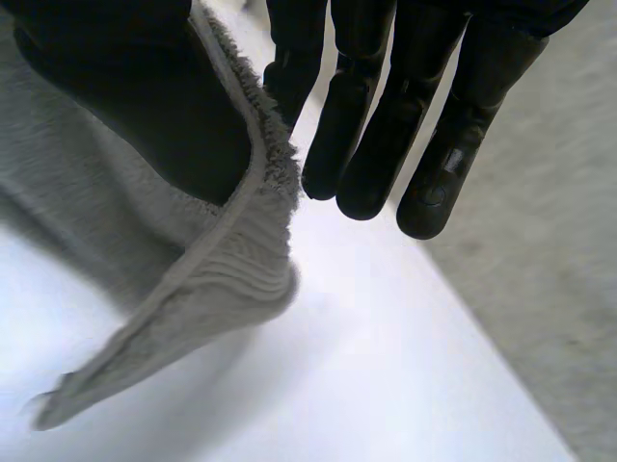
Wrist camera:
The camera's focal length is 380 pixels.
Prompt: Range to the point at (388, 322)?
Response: About 52.7 centimeters.

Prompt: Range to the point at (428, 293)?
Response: About 62.3 centimeters.

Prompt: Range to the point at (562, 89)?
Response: About 55.9 centimeters.

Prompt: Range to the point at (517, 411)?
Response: About 57.2 centimeters.

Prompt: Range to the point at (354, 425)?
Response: About 41.2 centimeters.

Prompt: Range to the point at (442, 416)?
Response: About 48.7 centimeters.

